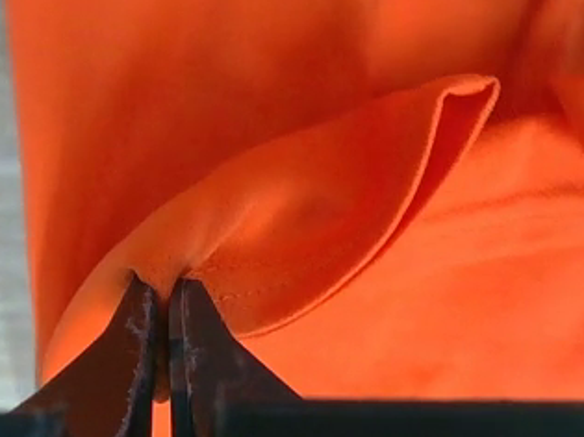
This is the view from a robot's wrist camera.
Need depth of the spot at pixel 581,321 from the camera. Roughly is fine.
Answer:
About 10 in.
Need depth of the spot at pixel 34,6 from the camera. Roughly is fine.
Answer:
About 7 in.
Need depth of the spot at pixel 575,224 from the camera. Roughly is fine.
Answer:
About 9 in.
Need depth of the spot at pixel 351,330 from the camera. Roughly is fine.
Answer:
About 10 in.
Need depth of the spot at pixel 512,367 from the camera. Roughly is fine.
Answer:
About 11 in.
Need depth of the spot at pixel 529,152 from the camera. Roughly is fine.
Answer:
About 8 in.
